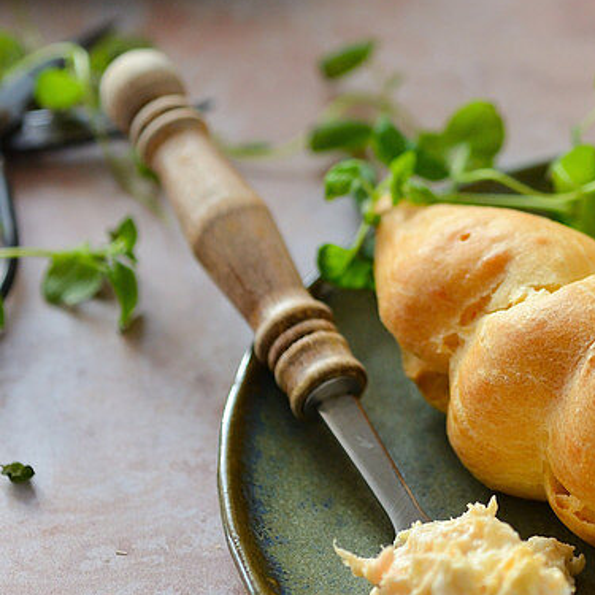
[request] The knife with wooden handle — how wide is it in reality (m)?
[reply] 0.015 m
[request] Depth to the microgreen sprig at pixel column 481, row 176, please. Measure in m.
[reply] 0.546 m
